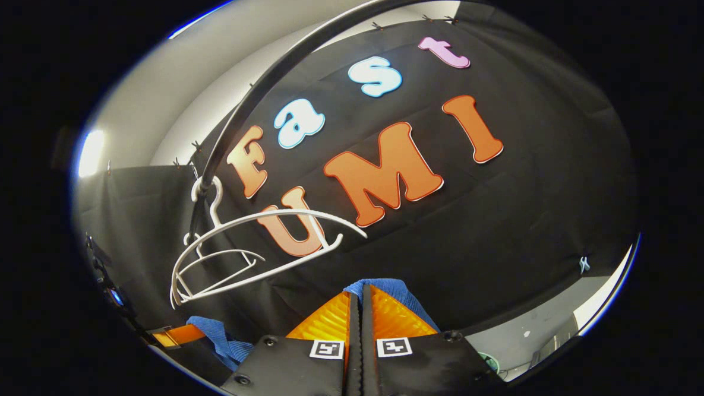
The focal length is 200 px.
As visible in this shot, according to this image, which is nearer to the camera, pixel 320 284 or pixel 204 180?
pixel 204 180

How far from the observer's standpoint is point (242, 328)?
26.39 inches

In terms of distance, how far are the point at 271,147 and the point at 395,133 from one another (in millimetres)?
577

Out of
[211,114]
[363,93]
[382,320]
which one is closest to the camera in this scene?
[382,320]

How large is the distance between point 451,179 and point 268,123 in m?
0.896

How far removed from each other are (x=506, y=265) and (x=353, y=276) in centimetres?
72.2

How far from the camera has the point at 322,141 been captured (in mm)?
769

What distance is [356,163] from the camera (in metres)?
0.724

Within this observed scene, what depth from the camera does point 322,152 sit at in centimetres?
76.8

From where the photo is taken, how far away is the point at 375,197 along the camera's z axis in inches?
27.89

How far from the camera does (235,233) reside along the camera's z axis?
2.647 ft

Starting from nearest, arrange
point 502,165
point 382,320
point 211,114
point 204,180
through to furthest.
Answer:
point 382,320, point 204,180, point 502,165, point 211,114

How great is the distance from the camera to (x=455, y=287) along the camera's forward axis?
66.2 cm

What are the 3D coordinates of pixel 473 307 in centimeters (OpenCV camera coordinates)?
(60.4, 61.3, 65.1)

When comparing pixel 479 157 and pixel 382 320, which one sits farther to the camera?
pixel 479 157

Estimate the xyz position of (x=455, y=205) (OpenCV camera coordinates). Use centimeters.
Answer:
(39.4, 2.7, 64.3)

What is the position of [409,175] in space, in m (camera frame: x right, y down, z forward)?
(0.212, -0.096, 0.675)

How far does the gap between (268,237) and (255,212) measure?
0.524ft

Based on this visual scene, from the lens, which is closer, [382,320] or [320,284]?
[382,320]

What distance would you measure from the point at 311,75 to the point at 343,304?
1059 millimetres

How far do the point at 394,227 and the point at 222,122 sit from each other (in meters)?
1.173

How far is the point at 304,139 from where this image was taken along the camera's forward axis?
792 mm

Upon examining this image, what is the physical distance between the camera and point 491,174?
60.1 cm
